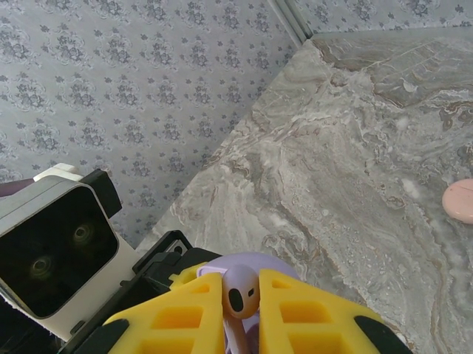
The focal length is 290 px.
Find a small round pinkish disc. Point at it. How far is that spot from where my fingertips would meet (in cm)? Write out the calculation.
Where the fingertips would meet: pixel (240, 286), depth ≈ 9.4 cm
Small round pinkish disc: pixel (457, 199), depth ≈ 30.3 cm
Ahead = object depth - fingertip depth = 30.3 - 9.4 = 20.9 cm
Right of the fingertips ≈ 23.1 cm
Down from the fingertips ≈ -1.1 cm
Straight-line distance = sqrt(ahead^2 + right^2 + down^2) = sqrt(20.9^2 + 23.1^2 + (-1.1)^2) = 31.2 cm
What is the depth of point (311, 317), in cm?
7.2
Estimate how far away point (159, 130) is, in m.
0.67
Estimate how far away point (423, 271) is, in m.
0.30
